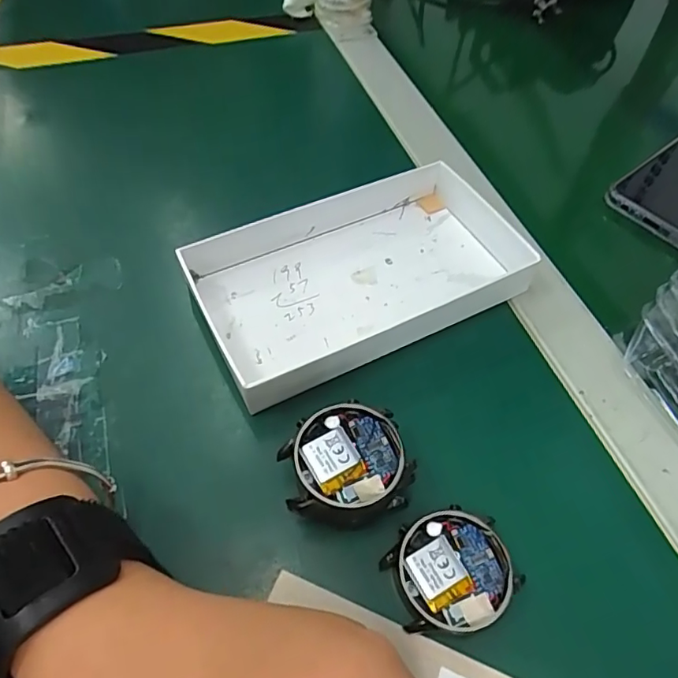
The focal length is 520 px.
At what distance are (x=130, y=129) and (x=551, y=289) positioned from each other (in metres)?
0.508

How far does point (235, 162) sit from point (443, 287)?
1.604 feet

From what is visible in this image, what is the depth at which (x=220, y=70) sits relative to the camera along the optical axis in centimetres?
52.5

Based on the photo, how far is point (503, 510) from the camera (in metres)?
0.231

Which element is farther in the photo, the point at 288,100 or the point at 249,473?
the point at 288,100

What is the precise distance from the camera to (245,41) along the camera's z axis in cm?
48.9

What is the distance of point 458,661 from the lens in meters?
0.194

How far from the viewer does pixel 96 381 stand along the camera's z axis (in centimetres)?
26.0

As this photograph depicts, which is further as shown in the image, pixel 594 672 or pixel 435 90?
pixel 435 90

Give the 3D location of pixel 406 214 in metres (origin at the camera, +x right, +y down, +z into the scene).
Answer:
(0.044, -0.081, 0.338)

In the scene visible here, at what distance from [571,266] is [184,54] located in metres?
0.750

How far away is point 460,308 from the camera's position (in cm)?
27.0

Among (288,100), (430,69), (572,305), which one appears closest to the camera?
(572,305)

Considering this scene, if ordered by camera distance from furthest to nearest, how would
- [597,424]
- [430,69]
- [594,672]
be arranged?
[430,69] → [597,424] → [594,672]

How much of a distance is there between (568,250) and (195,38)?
723mm

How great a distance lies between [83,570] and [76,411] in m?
0.126

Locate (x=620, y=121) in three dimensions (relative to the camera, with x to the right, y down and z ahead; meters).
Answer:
(0.413, -0.319, 0.760)

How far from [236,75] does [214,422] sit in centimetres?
43.0

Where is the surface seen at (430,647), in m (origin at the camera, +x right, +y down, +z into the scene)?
(0.034, 0.116, 0.195)

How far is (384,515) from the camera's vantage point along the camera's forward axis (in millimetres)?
225

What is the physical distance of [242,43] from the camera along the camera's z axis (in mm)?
491

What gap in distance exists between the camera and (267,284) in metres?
0.298

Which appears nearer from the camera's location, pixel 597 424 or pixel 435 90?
pixel 597 424
